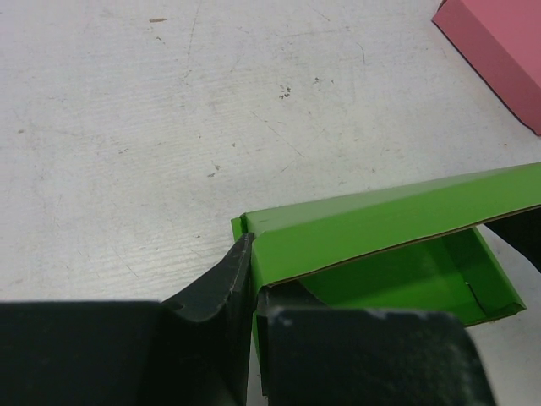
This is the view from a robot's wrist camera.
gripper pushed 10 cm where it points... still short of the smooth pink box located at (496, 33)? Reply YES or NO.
YES

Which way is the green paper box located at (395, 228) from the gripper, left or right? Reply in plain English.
To reach the green paper box located at (395, 228), the hand has to go right.

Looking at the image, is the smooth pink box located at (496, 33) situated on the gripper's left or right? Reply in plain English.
The lateral correction needed for the smooth pink box located at (496, 33) is to the right.

